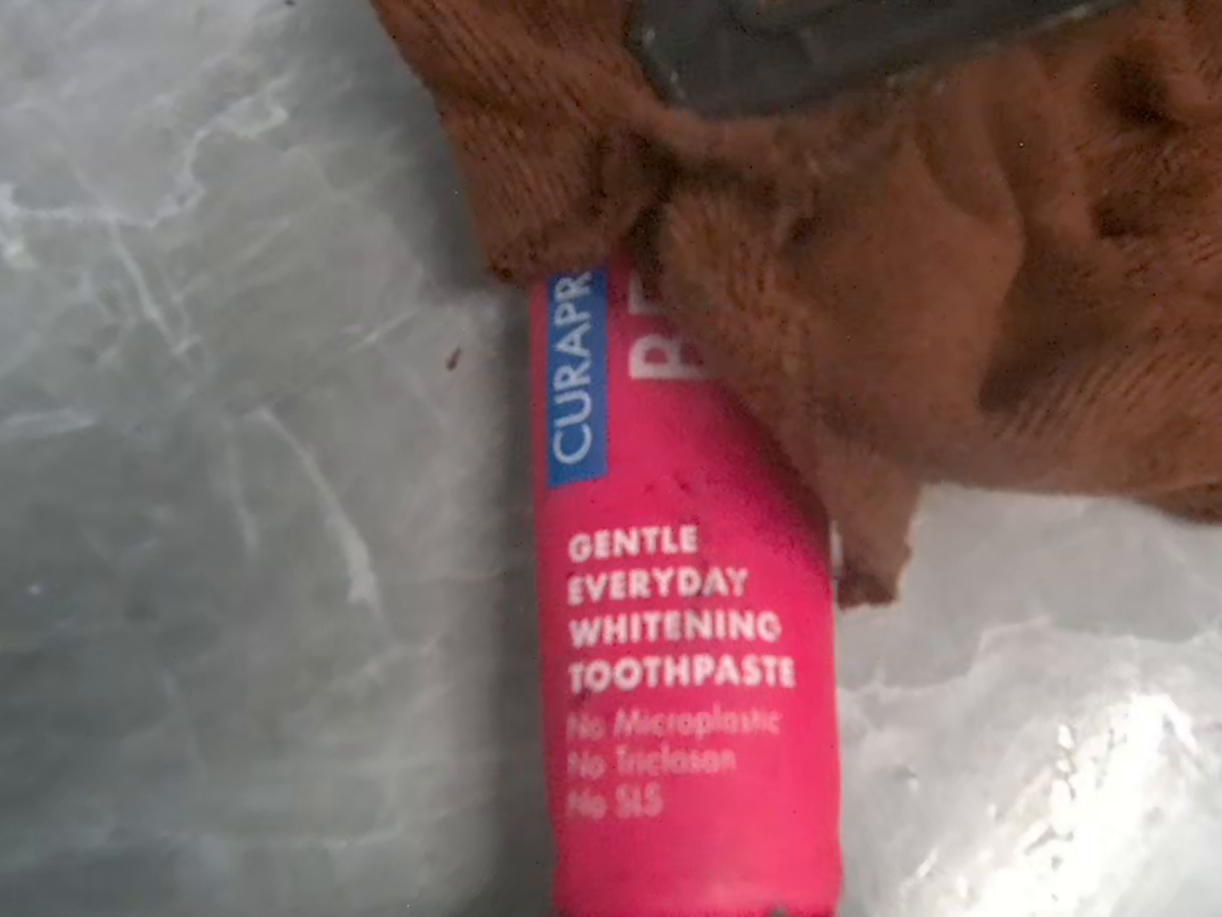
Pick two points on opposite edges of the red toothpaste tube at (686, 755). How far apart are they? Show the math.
True span ≈ 2.8 cm
Edges: (546, 758), (837, 752)
Span in the image = √((837 − 546)² + (758 − 752)²) = 291 px
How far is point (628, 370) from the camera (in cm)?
8.9
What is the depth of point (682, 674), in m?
0.08
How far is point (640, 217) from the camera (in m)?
0.09
